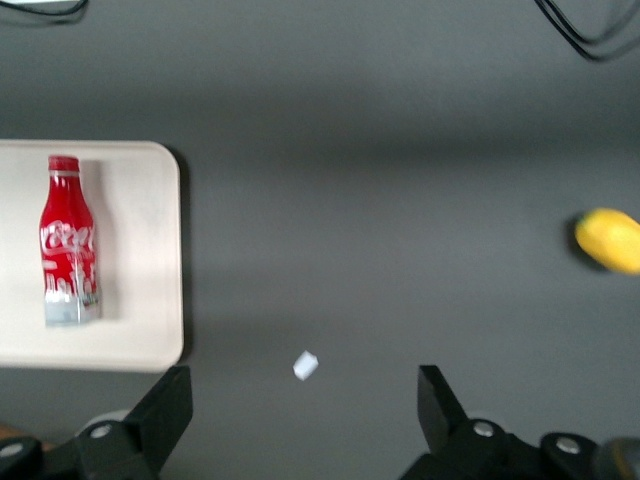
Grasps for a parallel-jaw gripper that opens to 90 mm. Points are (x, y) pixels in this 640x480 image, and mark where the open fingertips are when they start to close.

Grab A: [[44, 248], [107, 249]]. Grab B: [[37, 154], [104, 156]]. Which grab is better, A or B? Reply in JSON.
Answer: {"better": "A", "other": "off_balance"}

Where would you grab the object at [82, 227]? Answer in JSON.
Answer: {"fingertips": [[37, 233], [112, 247]]}

